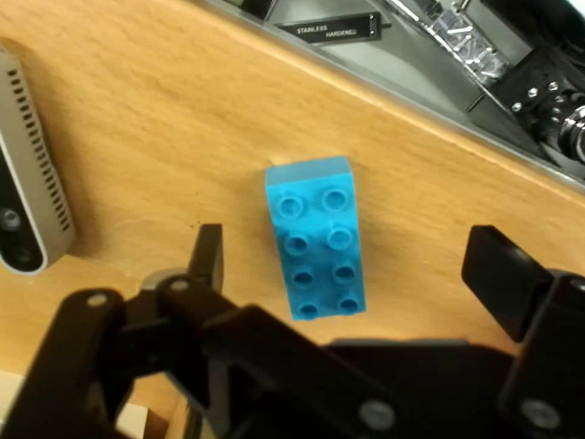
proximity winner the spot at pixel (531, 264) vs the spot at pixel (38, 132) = The spot at pixel (531, 264)
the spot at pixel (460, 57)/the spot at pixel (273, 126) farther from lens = The spot at pixel (460, 57)
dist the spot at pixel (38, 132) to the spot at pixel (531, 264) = 17 centimeters
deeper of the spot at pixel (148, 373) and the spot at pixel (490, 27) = The spot at pixel (490, 27)
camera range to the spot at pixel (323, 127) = 18 centimeters
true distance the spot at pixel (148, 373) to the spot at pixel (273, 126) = 10 centimeters
